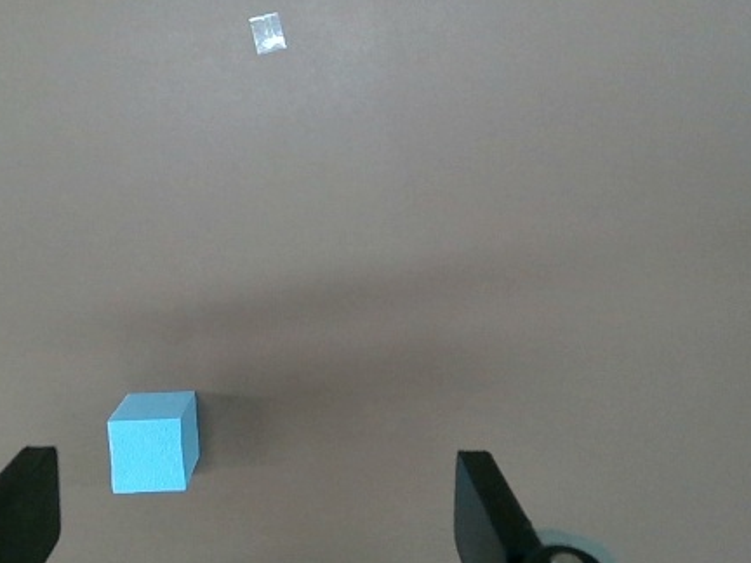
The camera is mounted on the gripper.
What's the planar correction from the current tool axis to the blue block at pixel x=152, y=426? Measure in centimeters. Left: 10.8 cm / down: 13.9 cm.
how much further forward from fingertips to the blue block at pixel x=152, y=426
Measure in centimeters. About 35.0 cm.
